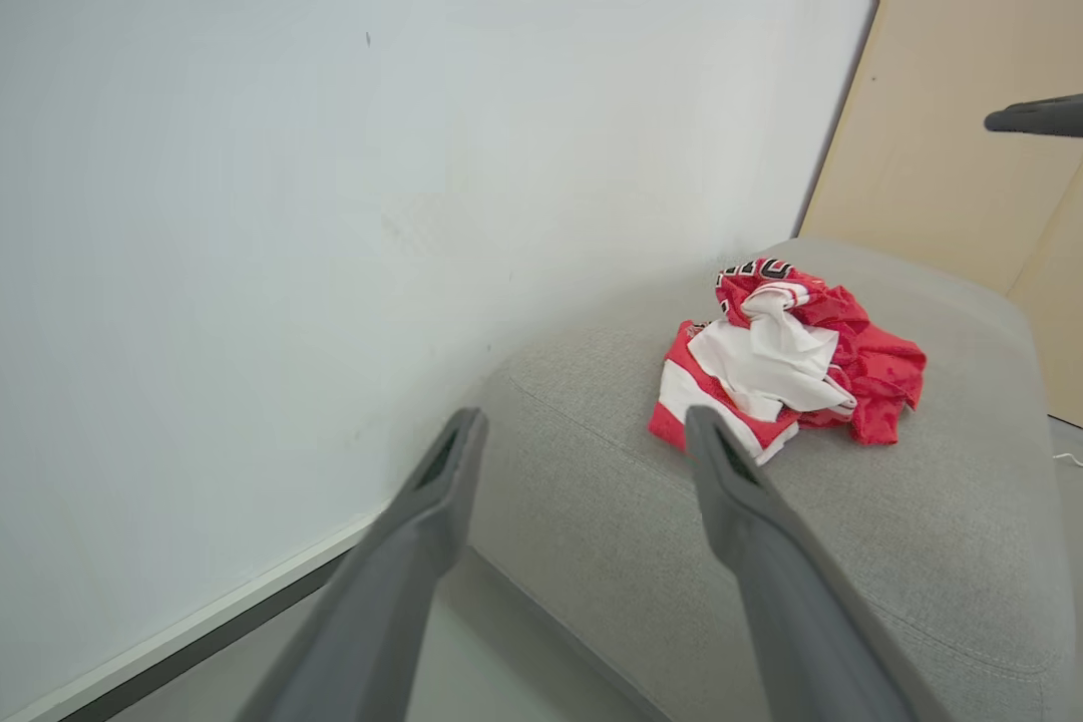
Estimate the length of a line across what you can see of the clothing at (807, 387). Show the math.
Real size ≈ 20.7 cm
Edges: (677, 332), (896, 425)
Size in pixels = sqrt((896 - 677)^2 + (425 - 332)^2) = 238 px
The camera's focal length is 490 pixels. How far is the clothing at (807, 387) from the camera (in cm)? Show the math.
Distance = focal length * real size / size in pixels = 490 * 20.7 / 238 = 42.6 cm
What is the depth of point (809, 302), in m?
0.405
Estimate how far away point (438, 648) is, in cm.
57.7
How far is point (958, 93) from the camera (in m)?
1.110
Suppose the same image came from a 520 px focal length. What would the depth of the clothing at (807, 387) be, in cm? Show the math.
Distance = focal length * real size / size in pixels = 520 * 20.7 / 238 = 45.2 cm
